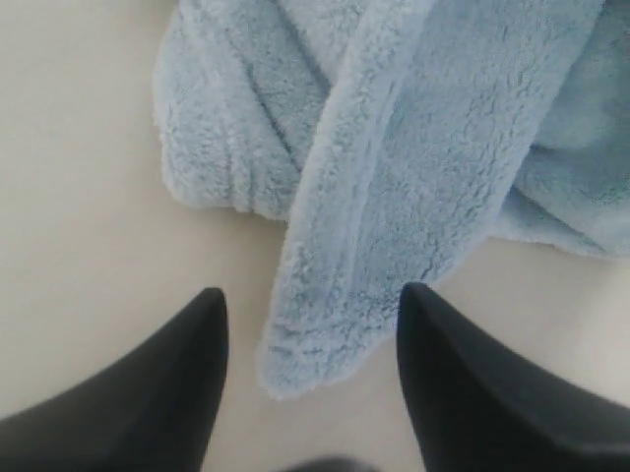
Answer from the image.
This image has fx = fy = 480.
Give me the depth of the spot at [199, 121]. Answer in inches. 5.3
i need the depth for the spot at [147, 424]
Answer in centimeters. 6.2
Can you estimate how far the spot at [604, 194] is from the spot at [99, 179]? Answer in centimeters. 16.9
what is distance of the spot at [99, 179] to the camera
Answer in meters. 0.152
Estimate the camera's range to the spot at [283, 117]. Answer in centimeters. 14.7
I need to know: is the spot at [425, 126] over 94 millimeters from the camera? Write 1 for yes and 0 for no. 1
